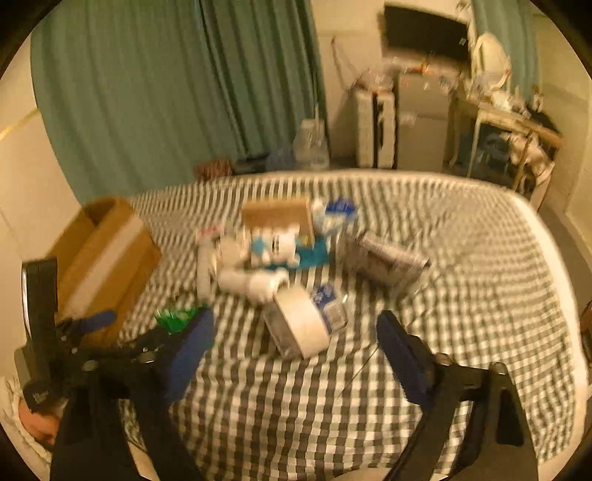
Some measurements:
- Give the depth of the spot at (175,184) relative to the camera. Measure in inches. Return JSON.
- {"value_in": 49.7}
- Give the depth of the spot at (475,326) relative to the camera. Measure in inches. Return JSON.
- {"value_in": 8.5}
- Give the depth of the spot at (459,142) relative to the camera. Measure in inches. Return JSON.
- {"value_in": 54.7}
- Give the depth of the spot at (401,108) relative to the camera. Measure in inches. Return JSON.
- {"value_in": 46.8}
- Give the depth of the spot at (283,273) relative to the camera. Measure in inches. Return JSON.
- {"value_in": 11.3}
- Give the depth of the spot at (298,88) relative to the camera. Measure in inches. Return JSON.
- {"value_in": 62.1}
